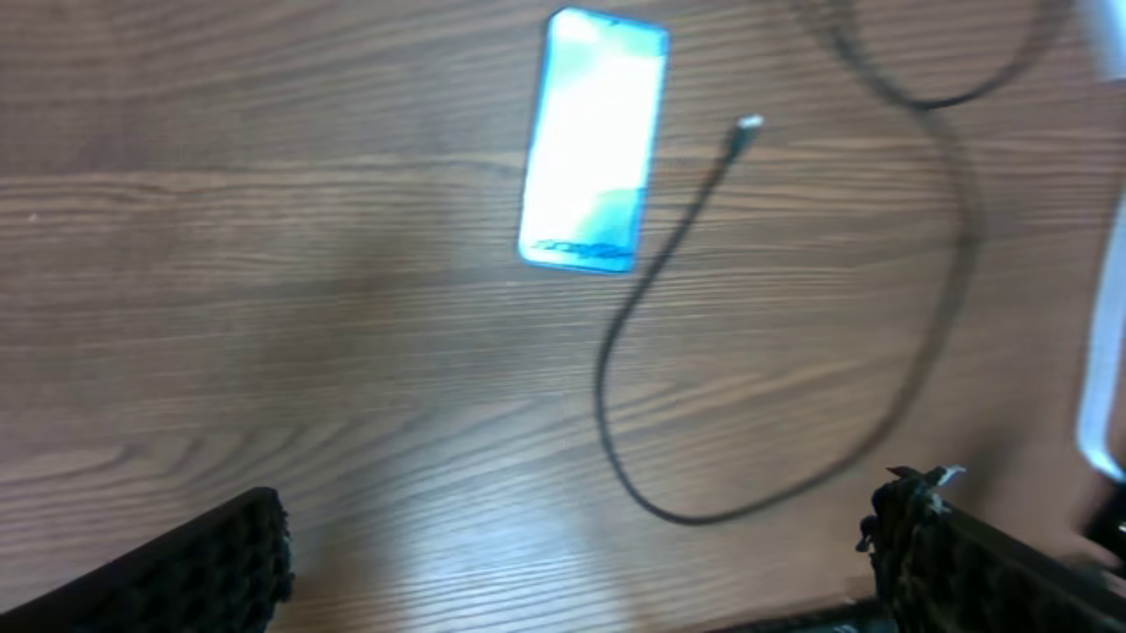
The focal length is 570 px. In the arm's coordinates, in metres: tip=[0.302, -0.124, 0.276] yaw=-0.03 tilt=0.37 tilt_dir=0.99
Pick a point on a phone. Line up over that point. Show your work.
Phone: pixel (607, 50)
Where the gripper would land: (474, 308)
Offset right in the picture ≈ 0.083 m
Offset up in the picture ≈ 0.163 m
Picture right, in the arm's axes = (cos(yaw), sin(yaw)) = (cos(-0.03), sin(-0.03)) = (1.000, -0.030)
Picture up, in the arm's axes = (-sin(yaw), cos(yaw)) = (0.030, 1.000)
Move = offset right × picture right + offset up × picture up = 0.083 × (1.000, -0.030) + 0.163 × (0.030, 1.000) = (0.088, 0.161) m
New position = tip + move = (0.302, -0.124) + (0.088, 0.161) = (0.390, 0.037) m
Distance to move = √(0.088² + 0.161²) = 0.183 m
Already lined up (within 0.02 m)? 0.183 ≥ 0.02, so no
